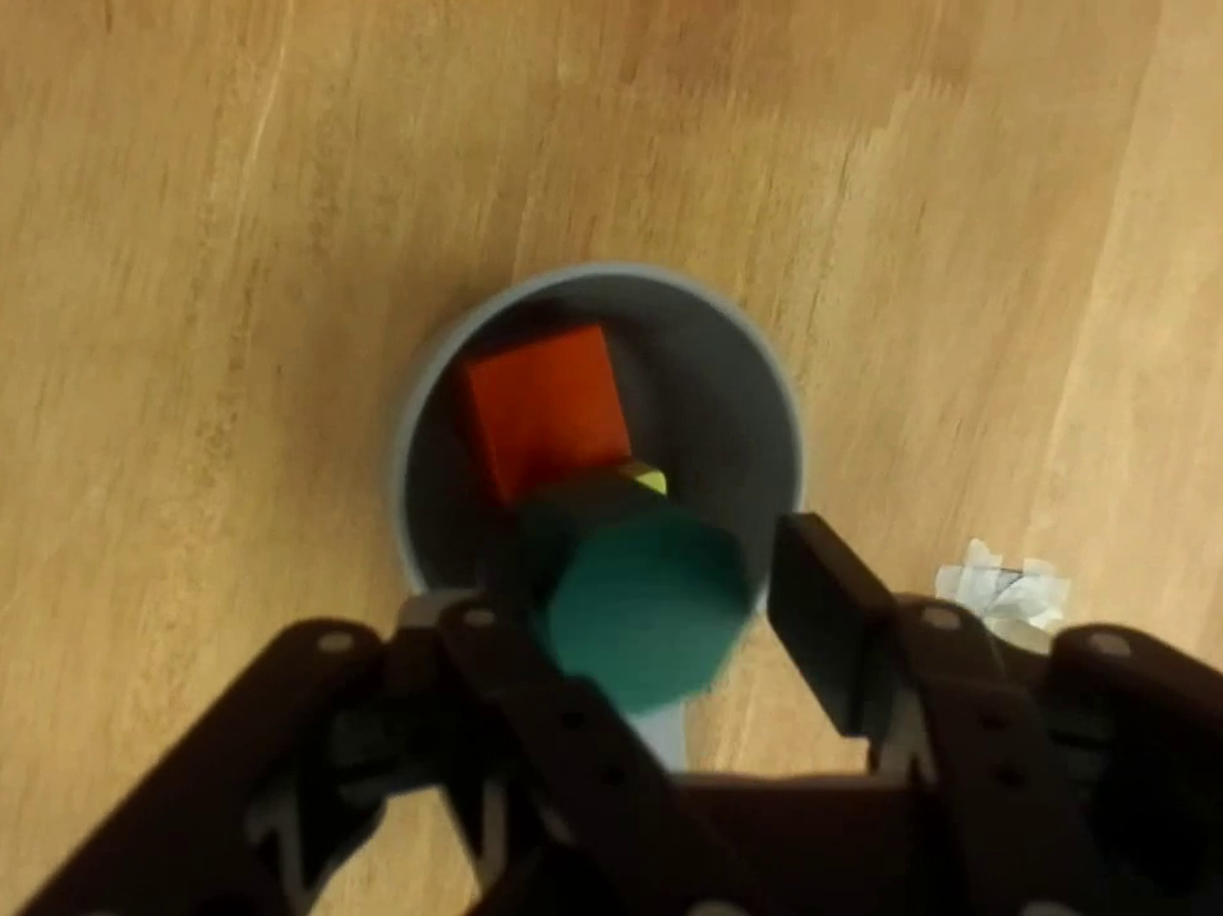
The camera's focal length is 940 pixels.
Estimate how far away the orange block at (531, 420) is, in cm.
20.8
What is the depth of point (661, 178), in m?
0.238
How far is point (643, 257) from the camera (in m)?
0.241
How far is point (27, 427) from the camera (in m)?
0.212
